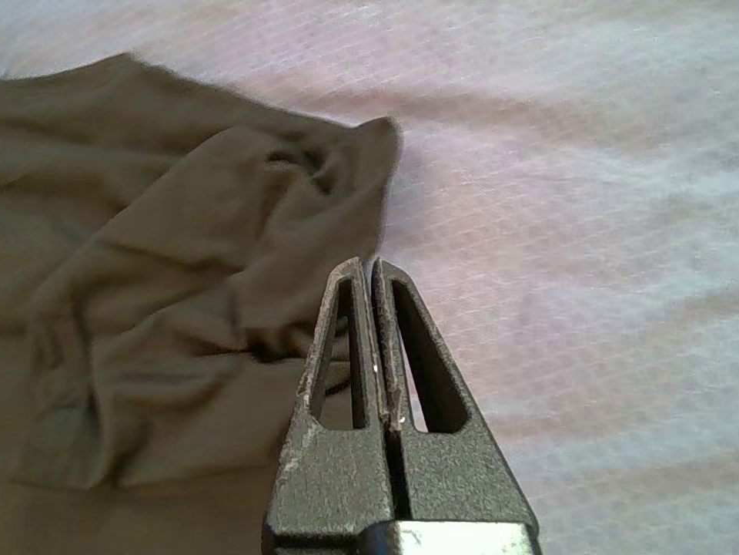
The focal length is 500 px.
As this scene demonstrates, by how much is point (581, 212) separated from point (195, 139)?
19.5 cm

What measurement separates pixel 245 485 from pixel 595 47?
0.259m

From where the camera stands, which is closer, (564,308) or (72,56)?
(564,308)

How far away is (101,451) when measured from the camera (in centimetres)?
21.6

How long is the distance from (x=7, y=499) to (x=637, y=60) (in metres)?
0.364

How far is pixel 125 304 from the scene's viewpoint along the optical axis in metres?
0.236

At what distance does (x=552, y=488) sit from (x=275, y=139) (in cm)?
19.6

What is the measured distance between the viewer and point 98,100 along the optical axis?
0.889 ft

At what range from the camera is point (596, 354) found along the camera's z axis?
0.700 ft

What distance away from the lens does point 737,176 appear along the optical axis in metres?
0.224

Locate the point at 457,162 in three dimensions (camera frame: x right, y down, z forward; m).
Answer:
(0.042, -0.055, 0.242)

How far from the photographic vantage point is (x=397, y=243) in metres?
0.236

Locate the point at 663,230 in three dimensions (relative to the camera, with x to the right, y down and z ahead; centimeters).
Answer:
(12.6, -2.0, 22.3)

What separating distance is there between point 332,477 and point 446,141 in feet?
0.666

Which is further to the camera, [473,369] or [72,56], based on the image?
[72,56]

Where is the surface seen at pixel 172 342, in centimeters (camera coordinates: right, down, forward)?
(-9.3, 3.1, 22.5)

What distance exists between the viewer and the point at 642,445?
0.664ft

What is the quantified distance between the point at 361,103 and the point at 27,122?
199mm

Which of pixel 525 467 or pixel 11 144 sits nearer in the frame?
pixel 525 467

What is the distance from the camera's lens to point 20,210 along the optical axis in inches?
10.36

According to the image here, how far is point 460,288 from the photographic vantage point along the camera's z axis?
22.7 centimetres
